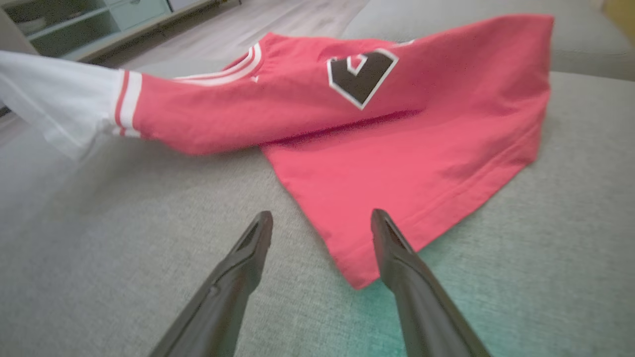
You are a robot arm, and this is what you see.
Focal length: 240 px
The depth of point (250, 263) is 8.2 centimeters.
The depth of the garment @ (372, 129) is 19.4 centimeters.
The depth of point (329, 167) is 17.1 centimeters.
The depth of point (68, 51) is 144.1 centimeters.
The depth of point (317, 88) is 17.9 centimeters.
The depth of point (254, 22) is 194.4 centimeters.
